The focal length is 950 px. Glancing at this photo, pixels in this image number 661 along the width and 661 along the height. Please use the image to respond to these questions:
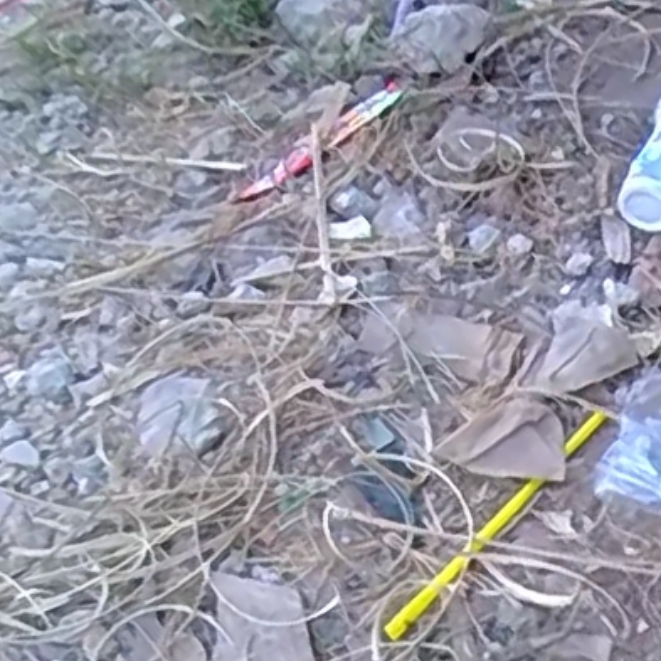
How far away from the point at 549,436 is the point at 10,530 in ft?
1.030

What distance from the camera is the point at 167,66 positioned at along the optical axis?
3.196ft

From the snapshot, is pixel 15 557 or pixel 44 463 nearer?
pixel 15 557

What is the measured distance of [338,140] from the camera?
2.648 ft

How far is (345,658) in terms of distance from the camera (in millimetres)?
461

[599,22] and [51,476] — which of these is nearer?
[51,476]

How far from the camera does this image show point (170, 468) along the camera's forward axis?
1.854 feet

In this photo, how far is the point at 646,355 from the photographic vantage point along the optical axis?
58.4 centimetres

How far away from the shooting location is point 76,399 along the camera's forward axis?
2.056 ft

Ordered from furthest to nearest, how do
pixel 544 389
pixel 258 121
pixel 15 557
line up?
pixel 258 121 → pixel 544 389 → pixel 15 557

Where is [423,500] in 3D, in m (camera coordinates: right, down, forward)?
(0.052, 0.096, 0.530)

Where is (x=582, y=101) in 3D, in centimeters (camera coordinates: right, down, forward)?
(21.2, -19.2, 80.4)

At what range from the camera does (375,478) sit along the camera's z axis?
1.719 feet

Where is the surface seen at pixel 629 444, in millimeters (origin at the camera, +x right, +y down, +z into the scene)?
(167, 64, 519)

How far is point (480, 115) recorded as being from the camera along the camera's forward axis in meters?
0.841

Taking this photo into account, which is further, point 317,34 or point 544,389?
point 317,34

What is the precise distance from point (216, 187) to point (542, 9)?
38.0cm

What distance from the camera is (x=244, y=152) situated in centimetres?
82.8

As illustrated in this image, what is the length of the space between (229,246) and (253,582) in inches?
12.11

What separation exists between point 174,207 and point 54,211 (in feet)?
0.341

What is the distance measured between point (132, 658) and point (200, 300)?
28.8 cm

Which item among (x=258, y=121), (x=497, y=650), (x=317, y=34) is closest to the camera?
(x=497, y=650)

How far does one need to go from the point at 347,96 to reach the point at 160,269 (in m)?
0.262
